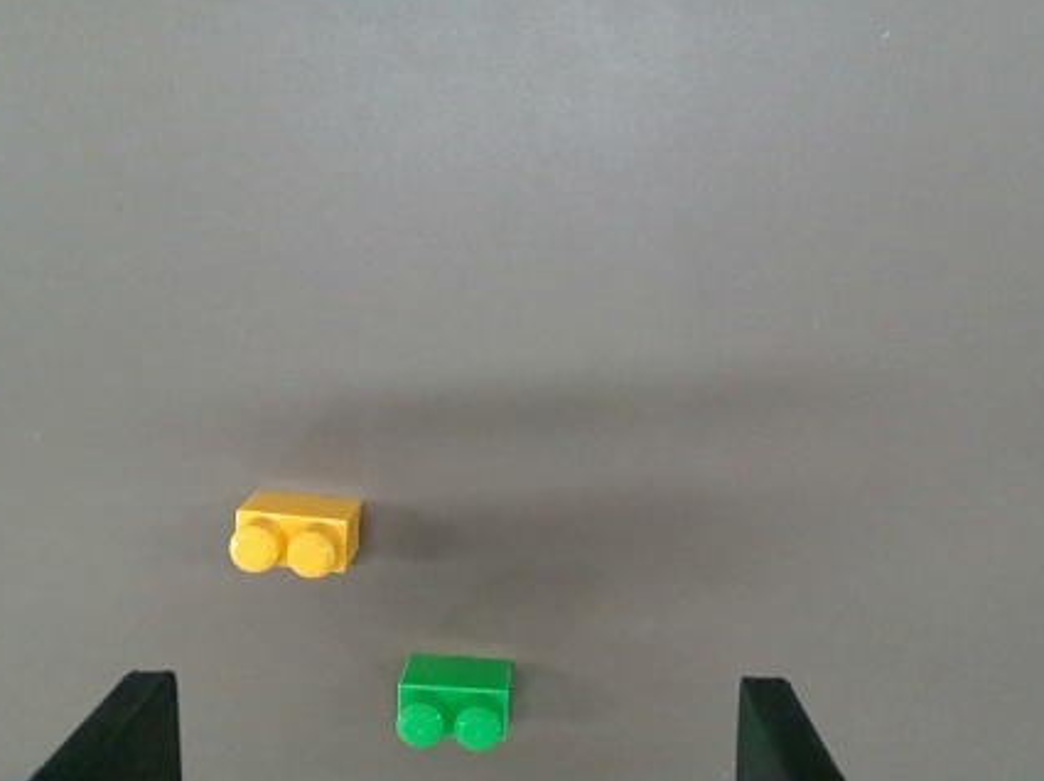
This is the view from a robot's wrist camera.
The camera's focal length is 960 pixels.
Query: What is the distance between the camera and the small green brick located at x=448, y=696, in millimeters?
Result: 533 mm
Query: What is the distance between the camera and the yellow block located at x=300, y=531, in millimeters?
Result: 516 mm
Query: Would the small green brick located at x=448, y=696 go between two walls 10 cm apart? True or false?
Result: True
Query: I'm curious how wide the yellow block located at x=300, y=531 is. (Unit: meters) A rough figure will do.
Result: 0.07 m
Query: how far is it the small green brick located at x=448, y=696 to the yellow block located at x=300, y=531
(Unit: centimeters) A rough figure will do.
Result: 12 cm
